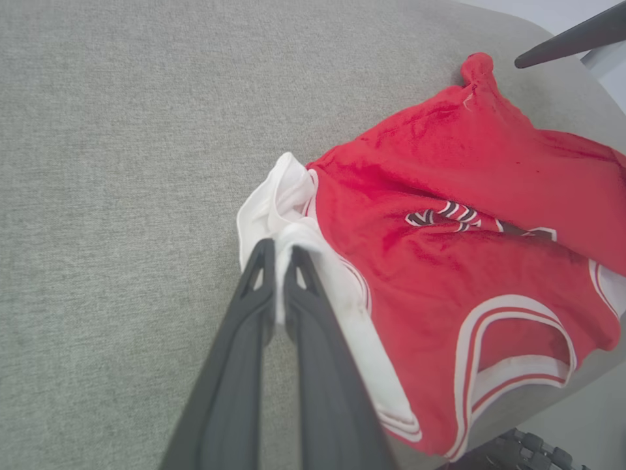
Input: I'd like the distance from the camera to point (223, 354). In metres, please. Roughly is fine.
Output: 0.06 metres.
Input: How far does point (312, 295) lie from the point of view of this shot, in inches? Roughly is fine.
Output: Maybe 3 inches.
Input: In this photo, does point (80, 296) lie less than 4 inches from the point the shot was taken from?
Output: nope
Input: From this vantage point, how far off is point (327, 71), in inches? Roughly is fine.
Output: Approximately 11 inches.
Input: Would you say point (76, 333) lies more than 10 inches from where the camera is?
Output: nope
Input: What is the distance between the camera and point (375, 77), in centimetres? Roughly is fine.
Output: Roughly 29 centimetres from the viewpoint.
